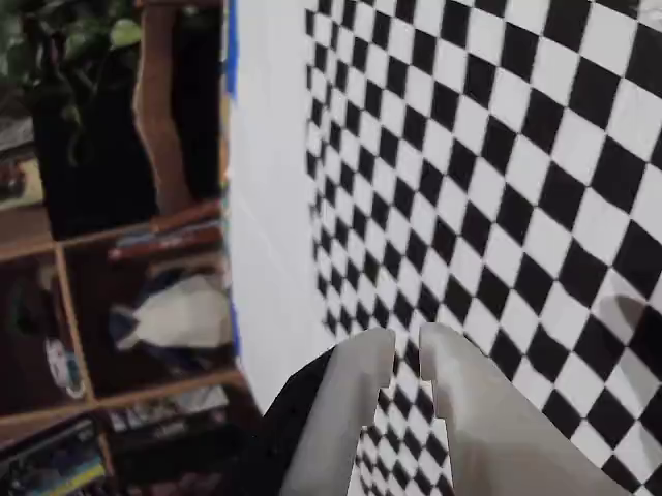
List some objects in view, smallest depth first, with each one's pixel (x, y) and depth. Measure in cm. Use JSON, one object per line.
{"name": "black and white checkered sheet", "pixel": [490, 171], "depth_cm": 22.7}
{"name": "green potted plant", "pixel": [61, 49], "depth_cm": 83.5}
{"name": "wooden shelf", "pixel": [25, 230], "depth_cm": 120.6}
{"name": "wooden shelf", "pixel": [89, 239], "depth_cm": 127.7}
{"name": "wooden shelf", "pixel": [228, 376], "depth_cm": 130.4}
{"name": "book", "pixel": [209, 233], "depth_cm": 135.7}

